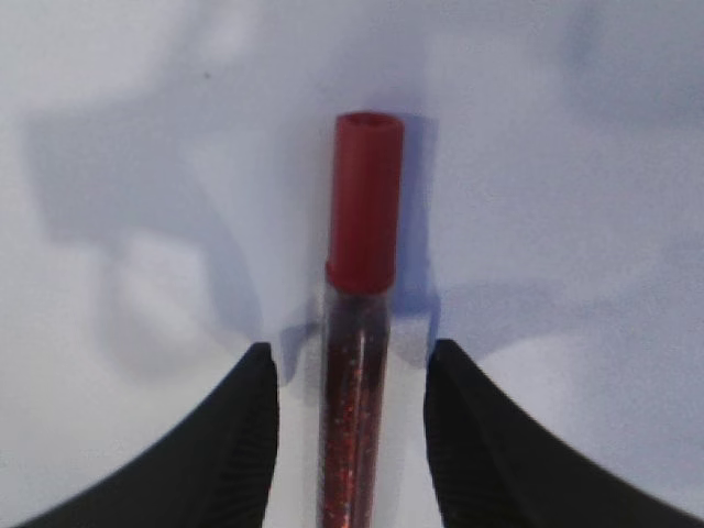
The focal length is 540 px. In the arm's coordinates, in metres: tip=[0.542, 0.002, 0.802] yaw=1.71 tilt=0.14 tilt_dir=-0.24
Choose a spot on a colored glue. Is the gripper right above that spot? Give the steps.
Colored glue: pixel (359, 331)
Spot straight below the gripper: (349, 357)
Offset right in the picture ≈ 0.003 m
Offset up in the picture ≈ 0.012 m
Picture right, in the arm's axes = (cos(yaw), sin(yaw)) = (cos(1.71), sin(1.71)) = (-0.139, 0.990)
Picture up, in the arm's axes = (-sin(yaw), cos(yaw)) = (-0.990, -0.139)
Move = offset right * picture right + offset up * picture up = 0.003 * (-0.139, 0.990) + 0.012 * (-0.990, -0.139) = (-0.012, 0.001) m
Goal = tip + move = (0.542, 0.002) + (-0.012, 0.001) = (0.530, 0.003) m
Length of the move = sqrt((-0.012)^2 + 0.001^2) = 0.012 m
Lined up (within 0.02 m)? 0.012 < 0.02, so yes
